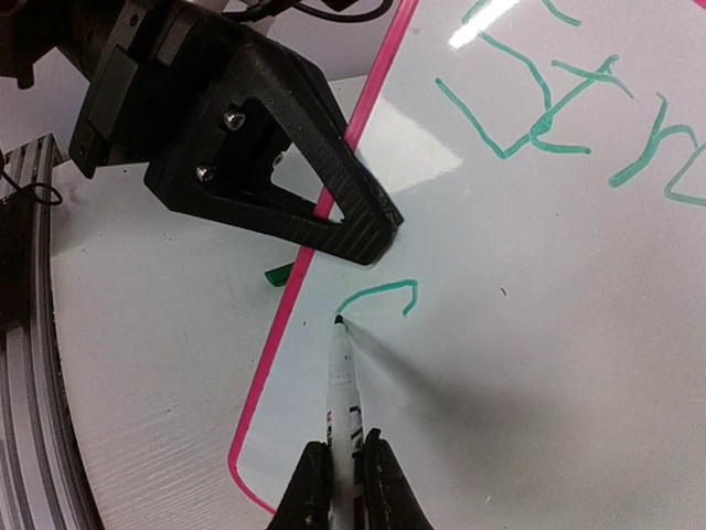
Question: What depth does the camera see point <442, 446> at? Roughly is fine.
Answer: 13 cm

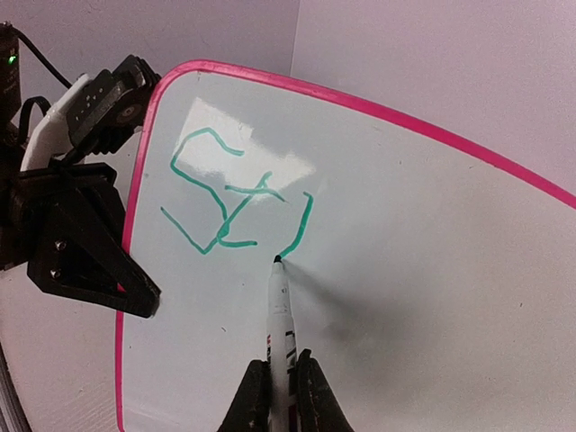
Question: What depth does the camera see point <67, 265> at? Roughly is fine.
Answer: 15 cm

